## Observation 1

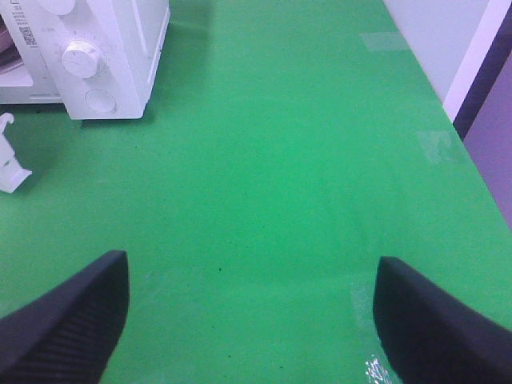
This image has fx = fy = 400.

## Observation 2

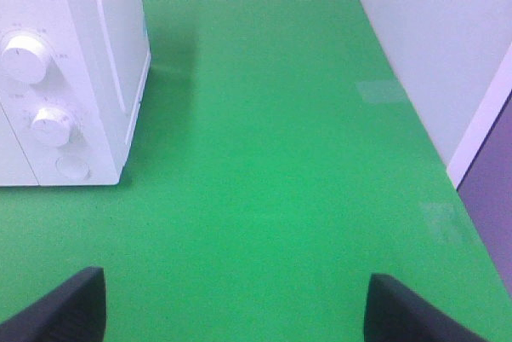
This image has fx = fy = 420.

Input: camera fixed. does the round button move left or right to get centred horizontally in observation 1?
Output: right
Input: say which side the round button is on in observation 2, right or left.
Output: left
